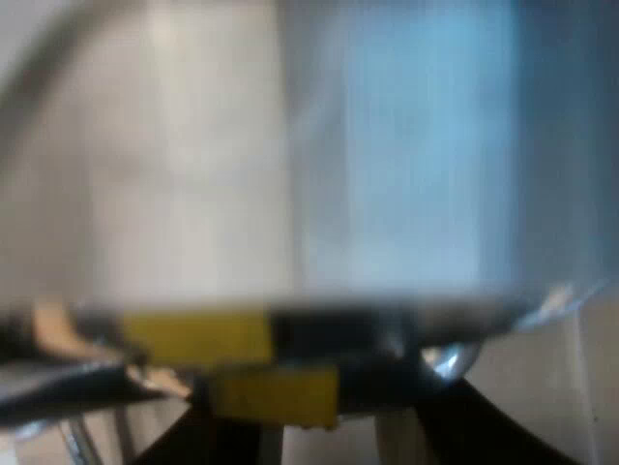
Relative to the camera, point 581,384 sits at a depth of 165 mm.
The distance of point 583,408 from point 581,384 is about 7 mm.
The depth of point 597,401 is 166 mm.
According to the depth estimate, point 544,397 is 168 mm from the camera.
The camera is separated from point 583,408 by 167 mm.
